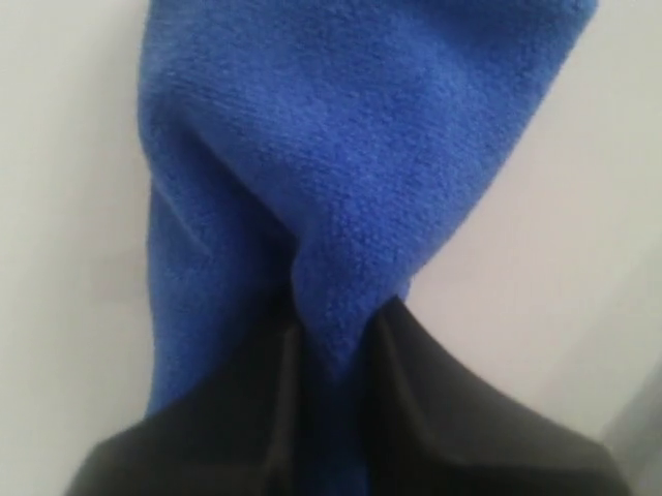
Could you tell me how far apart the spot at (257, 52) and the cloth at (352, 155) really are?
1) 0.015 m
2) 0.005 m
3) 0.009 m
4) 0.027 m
4) 0.027 m
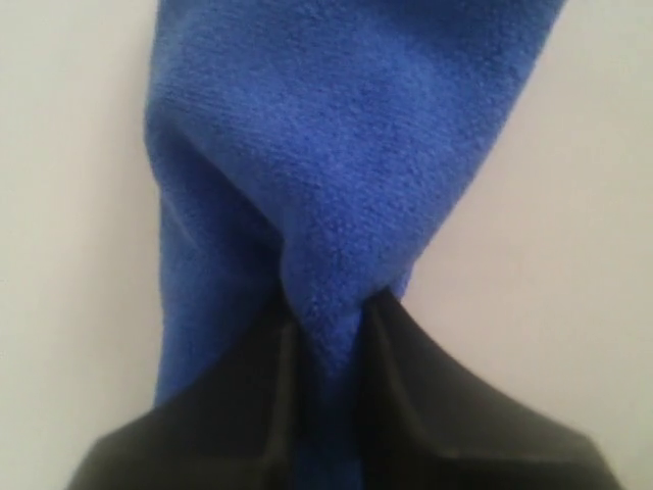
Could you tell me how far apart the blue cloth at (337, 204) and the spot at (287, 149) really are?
0.014 m
